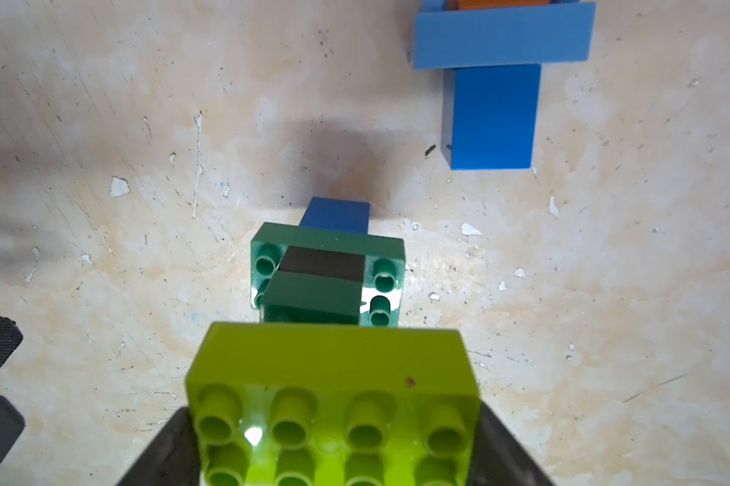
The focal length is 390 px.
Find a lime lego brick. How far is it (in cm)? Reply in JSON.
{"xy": [322, 407], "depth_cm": 8.4}
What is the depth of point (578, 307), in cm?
20.8
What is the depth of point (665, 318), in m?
0.203
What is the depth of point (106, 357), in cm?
27.1
